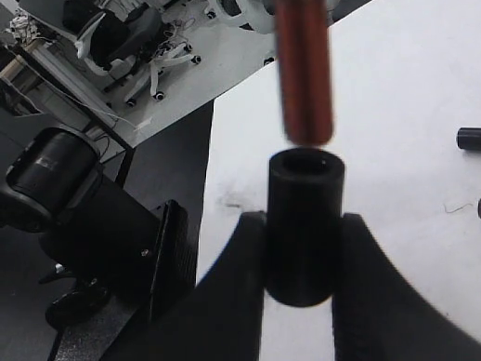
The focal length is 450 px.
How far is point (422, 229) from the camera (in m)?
0.32
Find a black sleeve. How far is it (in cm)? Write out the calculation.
Location: (305, 204)
Opposite edges: (265, 225), (340, 229)
Span in the image = √((340 − 265)² + (229 − 225)²) = 75 px
Actual span ≈ 1.8 cm
Depth = focal length × actual span ÷ span in the image = 450 × 1.8 ÷ 75 = 10.8 cm
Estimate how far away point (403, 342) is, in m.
0.06
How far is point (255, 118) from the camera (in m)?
0.56
